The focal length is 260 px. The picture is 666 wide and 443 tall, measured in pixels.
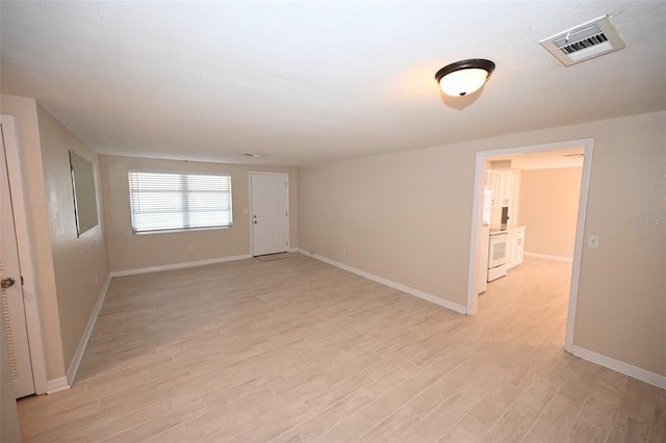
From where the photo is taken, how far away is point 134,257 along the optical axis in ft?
16.9

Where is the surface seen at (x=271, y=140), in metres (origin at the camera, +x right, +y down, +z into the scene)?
(-0.81, -1.05, 3.41)

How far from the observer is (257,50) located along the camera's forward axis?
1262 mm

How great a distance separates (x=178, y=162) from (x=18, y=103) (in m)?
3.64

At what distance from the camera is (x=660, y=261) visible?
7.22 feet

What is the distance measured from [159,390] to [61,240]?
5.16 feet

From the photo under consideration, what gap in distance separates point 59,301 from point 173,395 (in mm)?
1237

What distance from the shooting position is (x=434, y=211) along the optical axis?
388 centimetres

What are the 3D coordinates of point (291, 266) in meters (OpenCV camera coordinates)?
(-0.90, 1.00, 5.75)

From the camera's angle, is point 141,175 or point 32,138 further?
point 141,175

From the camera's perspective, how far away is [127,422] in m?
1.85

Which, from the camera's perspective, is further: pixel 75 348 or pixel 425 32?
pixel 75 348

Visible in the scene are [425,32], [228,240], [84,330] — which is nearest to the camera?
[425,32]

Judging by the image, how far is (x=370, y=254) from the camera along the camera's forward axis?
499 centimetres

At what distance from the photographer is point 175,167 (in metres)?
5.37

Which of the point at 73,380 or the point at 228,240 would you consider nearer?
the point at 73,380

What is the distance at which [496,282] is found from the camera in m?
4.81

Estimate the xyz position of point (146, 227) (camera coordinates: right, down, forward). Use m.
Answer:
(-3.75, 0.11, 5.25)

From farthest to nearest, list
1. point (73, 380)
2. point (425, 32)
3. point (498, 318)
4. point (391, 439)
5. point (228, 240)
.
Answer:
point (228, 240) → point (498, 318) → point (73, 380) → point (391, 439) → point (425, 32)

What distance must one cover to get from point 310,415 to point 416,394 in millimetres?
871

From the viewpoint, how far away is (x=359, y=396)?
2109 mm

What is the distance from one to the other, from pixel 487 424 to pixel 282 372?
64.8 inches

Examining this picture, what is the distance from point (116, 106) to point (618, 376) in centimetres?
489
